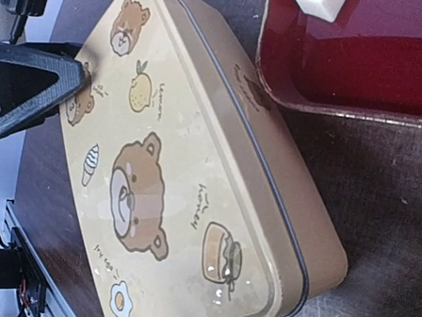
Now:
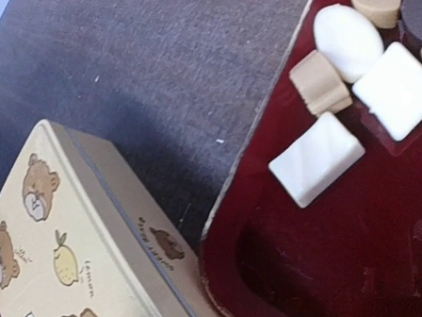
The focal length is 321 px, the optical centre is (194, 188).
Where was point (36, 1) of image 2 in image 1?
[79, 14]
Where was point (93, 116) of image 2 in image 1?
hidden
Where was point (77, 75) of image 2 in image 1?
hidden
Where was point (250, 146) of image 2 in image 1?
out of view
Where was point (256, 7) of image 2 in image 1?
out of view
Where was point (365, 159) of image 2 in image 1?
out of view
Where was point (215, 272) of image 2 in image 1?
[275, 86]
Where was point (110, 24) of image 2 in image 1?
out of view
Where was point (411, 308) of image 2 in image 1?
out of view
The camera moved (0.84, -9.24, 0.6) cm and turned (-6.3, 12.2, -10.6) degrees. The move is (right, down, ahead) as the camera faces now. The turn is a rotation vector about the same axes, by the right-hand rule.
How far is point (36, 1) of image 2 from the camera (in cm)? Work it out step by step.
Match in image 1: (79, 14)
Lens distortion: too large to triangulate
Depth ~ 32.8 cm
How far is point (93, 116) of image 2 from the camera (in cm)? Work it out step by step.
Match in image 1: hidden, so can't triangulate
Depth ~ 21.6 cm
